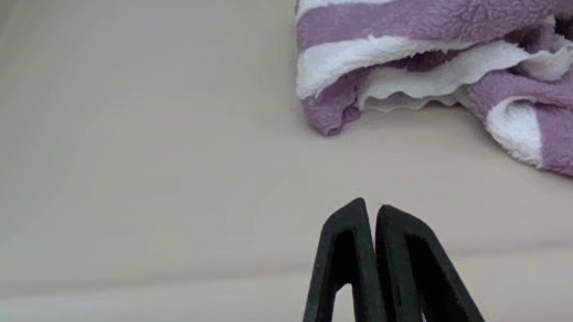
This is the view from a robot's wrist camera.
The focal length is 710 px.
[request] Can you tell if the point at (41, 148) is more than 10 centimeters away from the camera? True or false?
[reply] True.
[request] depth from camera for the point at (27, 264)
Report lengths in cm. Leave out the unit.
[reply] 24.5
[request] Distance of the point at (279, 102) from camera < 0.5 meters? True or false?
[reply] True.
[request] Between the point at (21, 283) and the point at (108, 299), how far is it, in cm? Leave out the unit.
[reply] 3.4
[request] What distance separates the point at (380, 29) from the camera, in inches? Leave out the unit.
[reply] 11.1
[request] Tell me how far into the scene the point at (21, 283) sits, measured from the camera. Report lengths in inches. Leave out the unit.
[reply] 9.3
